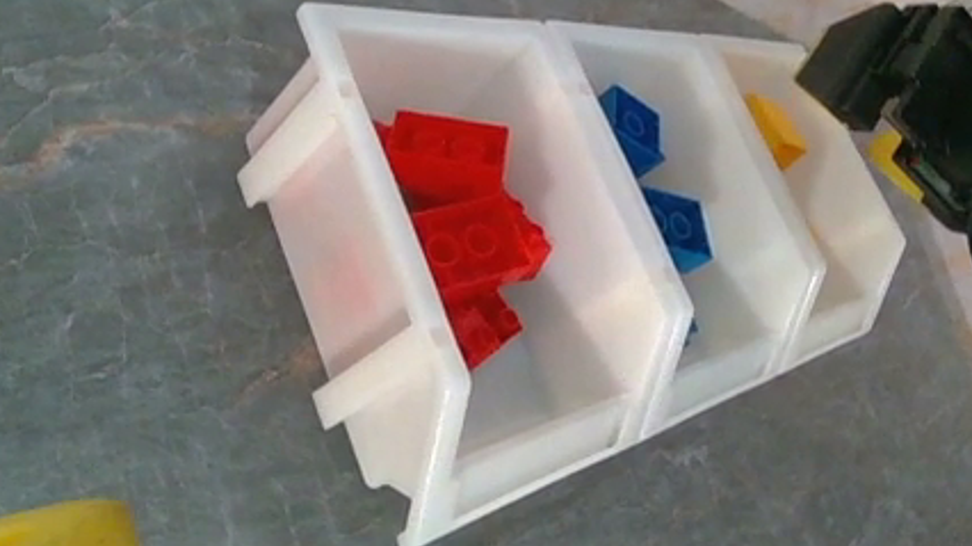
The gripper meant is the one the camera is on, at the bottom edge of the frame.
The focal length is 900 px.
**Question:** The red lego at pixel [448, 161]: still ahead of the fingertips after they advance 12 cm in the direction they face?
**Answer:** Yes.

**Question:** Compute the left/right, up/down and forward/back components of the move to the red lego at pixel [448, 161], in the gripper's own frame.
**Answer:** Left: 4.9 cm / down: 6.4 cm / forward: 25.5 cm.

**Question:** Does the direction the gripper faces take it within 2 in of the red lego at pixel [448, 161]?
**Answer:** No.

